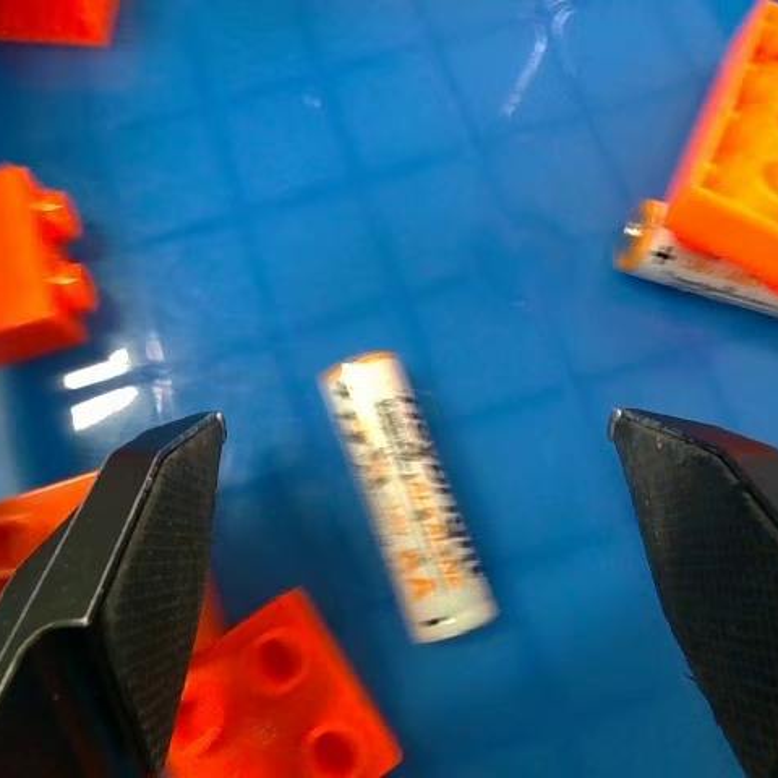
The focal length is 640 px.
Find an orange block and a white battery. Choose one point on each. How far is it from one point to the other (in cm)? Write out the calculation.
Orange block: pixel (15, 299), depth: about 11.3 cm
White battery: pixel (441, 584), depth: about 11.0 cm
Offset across the image: about 9.0 cm
Depth offset = 11.3 - 11.0 = 0.3 cm
Total distance = sqrt(offset across the image^2 + depth offset^2) = sqrt(9.0^2 + 0.3^2) = 9.0 cm
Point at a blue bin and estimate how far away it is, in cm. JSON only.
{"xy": [312, 185], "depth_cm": 14.1}
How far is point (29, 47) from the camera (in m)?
0.14
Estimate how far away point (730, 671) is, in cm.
7.2
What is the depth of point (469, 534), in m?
0.12
